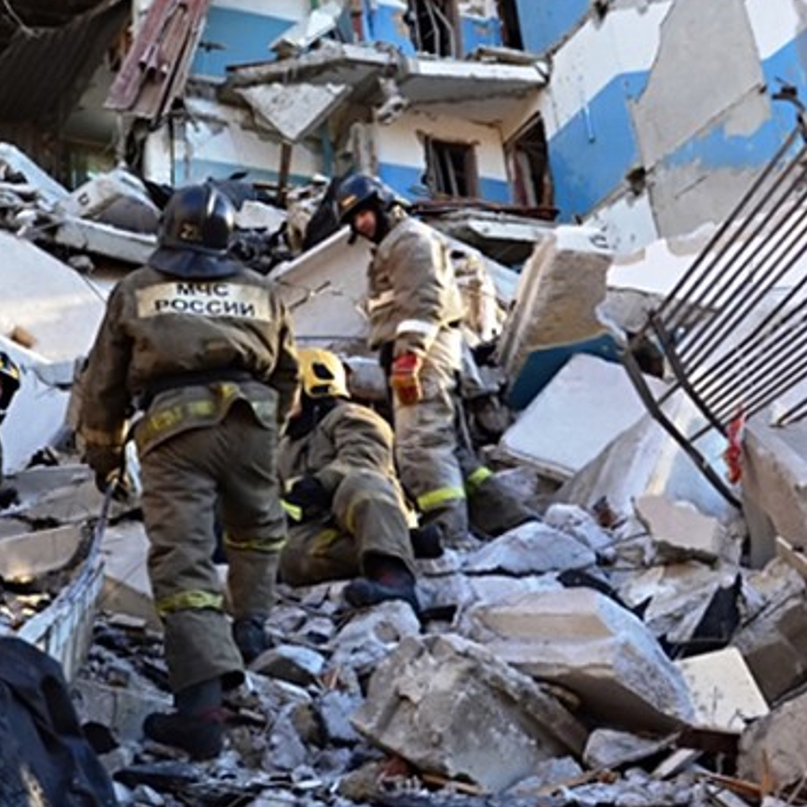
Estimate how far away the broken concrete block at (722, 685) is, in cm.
394.9
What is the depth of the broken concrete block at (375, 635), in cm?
491.8
